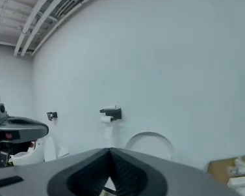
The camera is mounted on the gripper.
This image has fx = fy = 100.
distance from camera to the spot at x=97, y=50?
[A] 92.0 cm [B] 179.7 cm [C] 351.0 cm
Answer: A
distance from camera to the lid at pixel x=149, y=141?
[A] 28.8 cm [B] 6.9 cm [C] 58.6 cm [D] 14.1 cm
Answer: C
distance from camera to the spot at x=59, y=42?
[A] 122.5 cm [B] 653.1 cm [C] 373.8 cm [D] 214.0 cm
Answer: A
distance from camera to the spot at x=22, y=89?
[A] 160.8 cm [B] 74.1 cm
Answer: A
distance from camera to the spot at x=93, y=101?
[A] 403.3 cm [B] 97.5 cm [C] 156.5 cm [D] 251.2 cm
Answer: B
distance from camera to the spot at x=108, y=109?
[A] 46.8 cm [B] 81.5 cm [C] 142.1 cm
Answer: B
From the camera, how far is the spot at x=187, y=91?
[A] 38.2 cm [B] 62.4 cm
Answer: B
